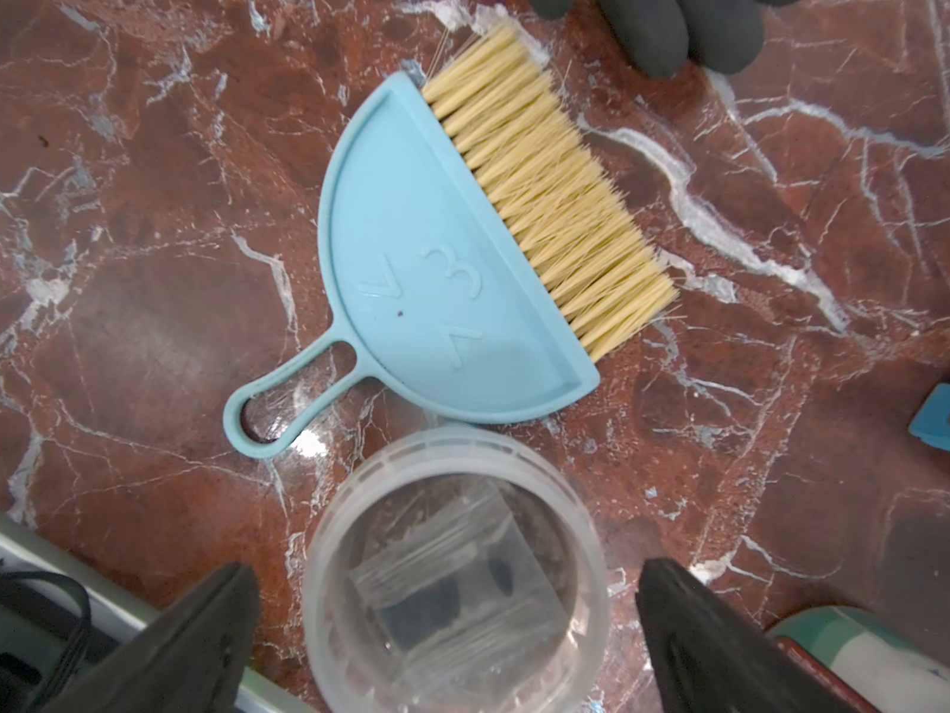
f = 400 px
(1) My fingers vs the blue hand brush at (434, 277): how far apart, left to right in mm?
Solution: 4 millimeters left.
(2) How far from the camera would you say the blue hand brush at (434, 277) is?
[a] 275 millimeters
[b] 139 millimeters
Solution: b
(3) In the gripper frame, how far must I translate up or down so I'm aligned with the blue hand brush at (434, 277)?
[a] 48 millimeters down
[b] 48 millimeters up
Solution: b
